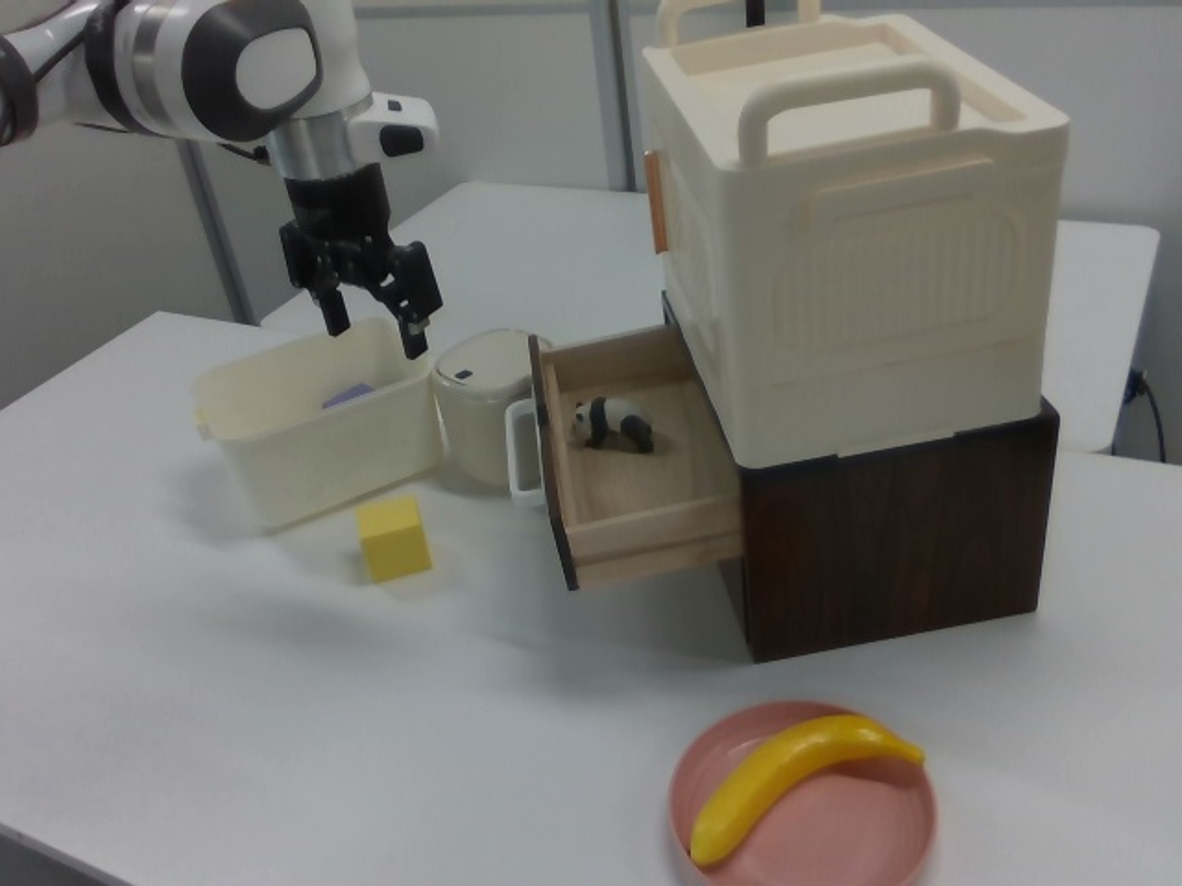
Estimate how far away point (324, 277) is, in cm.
93.7
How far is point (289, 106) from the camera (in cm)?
76.1
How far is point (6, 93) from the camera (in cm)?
70.7
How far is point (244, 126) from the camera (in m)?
0.740
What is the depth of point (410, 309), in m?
0.903
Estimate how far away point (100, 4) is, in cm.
74.6
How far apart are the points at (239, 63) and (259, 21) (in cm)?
3.3
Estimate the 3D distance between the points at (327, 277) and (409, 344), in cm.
8.8
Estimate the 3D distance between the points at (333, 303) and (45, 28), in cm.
31.4
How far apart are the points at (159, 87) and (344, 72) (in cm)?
14.2
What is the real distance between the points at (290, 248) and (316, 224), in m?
0.088
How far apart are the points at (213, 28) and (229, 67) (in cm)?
2.5
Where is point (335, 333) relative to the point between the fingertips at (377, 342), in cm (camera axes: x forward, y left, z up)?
1.5, 4.0, 0.9
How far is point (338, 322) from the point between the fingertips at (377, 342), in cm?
4.5
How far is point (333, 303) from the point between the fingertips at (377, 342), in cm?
5.2
